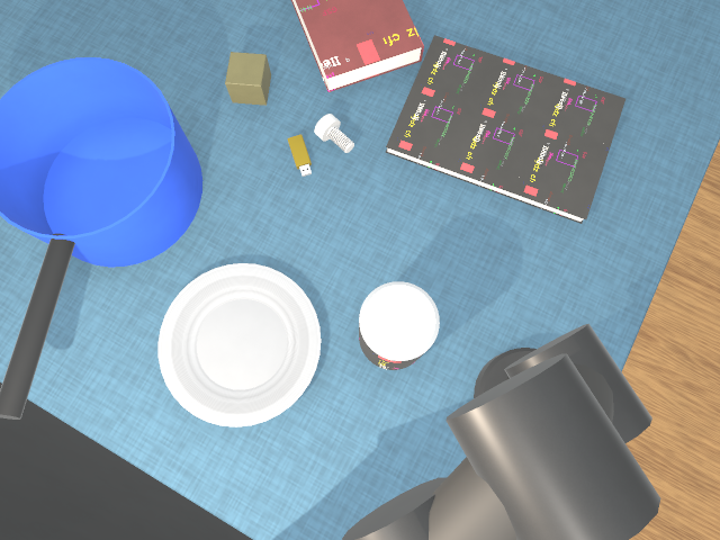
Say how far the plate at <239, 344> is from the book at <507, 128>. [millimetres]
Approximately 401 millimetres.
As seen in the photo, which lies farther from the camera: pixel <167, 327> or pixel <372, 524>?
The more distant is pixel <167, 327>.
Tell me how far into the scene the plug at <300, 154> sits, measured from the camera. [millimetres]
Roughly 659 millimetres from the viewpoint.
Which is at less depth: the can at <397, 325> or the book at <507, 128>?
The can, by the look of it.
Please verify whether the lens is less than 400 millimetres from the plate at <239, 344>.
no
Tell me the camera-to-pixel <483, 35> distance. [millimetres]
713 millimetres, roughly.
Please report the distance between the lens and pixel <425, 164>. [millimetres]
Around 664 millimetres.
